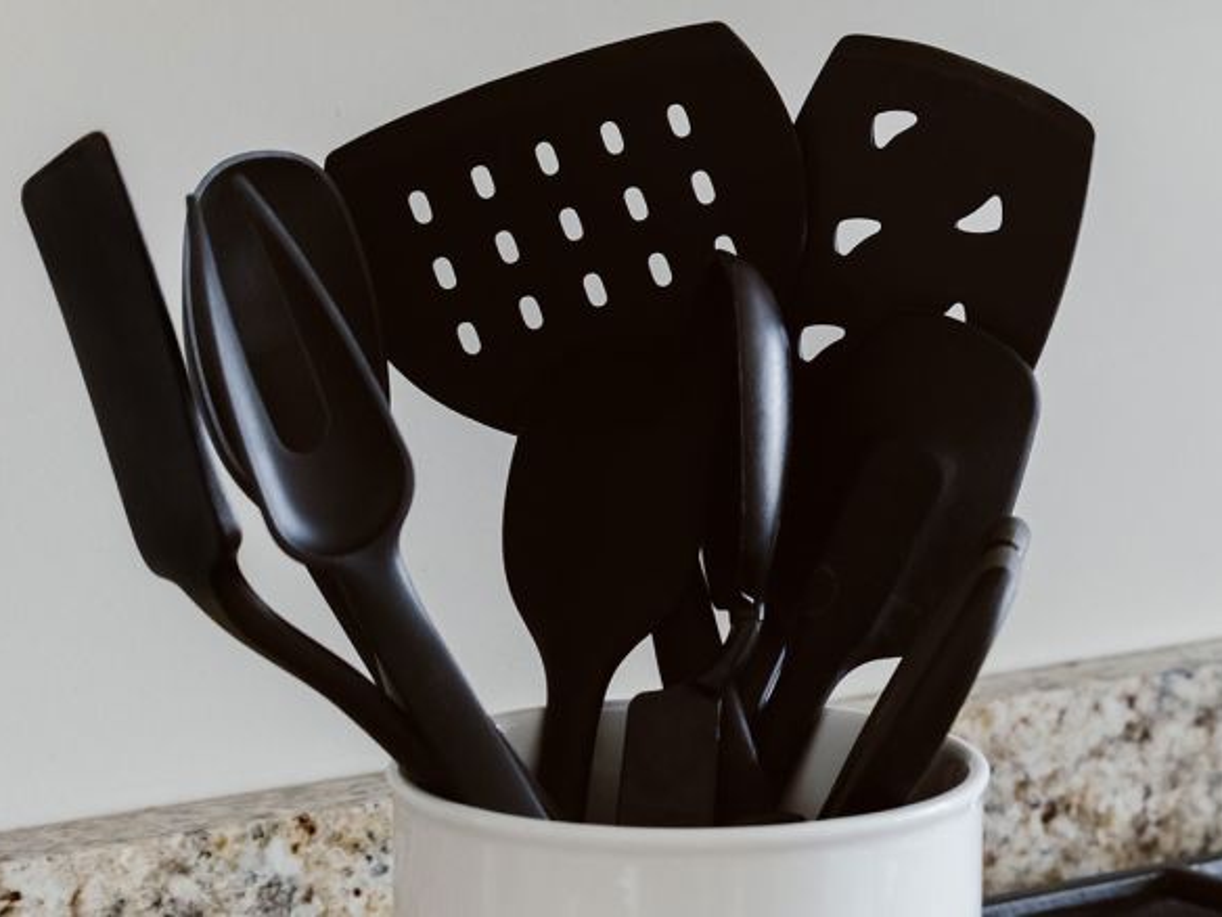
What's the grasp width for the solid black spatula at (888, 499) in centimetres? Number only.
5.5
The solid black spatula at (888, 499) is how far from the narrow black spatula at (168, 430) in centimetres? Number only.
20.3
